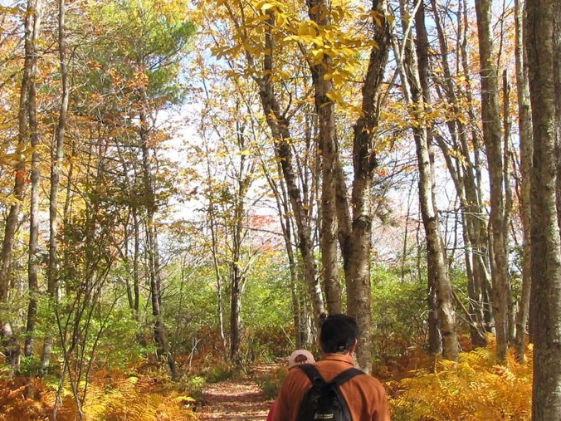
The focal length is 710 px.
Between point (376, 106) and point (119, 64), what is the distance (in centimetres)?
1592

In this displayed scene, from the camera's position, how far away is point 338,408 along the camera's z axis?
12.1ft

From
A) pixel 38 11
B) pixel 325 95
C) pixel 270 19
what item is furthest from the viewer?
pixel 38 11

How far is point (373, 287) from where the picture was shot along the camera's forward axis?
2017 cm

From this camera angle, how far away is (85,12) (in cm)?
1834

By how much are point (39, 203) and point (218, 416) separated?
6908mm

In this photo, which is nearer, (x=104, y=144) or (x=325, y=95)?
(x=325, y=95)

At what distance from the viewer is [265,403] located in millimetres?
15912

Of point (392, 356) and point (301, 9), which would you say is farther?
point (392, 356)

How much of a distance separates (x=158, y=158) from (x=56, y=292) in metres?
14.1

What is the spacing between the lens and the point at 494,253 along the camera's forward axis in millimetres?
11509

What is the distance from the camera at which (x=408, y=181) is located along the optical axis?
19.2 metres

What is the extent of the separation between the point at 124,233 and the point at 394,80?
15.8 feet

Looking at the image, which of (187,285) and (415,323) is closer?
(415,323)

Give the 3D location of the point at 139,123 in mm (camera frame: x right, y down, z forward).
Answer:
(-4702, -2859, 23362)

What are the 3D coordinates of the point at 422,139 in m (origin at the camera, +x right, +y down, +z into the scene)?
(2.28, -1.14, 11.75)

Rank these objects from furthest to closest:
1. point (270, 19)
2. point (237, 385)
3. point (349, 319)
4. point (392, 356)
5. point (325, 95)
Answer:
point (237, 385), point (392, 356), point (325, 95), point (270, 19), point (349, 319)

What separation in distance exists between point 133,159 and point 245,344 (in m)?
7.79

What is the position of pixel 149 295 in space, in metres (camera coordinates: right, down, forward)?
(-4.69, 3.04, 24.78)

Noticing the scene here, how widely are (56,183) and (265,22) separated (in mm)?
8497

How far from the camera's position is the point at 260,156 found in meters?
19.8

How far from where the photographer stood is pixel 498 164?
36.0 feet

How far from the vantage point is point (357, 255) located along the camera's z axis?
26.3 feet
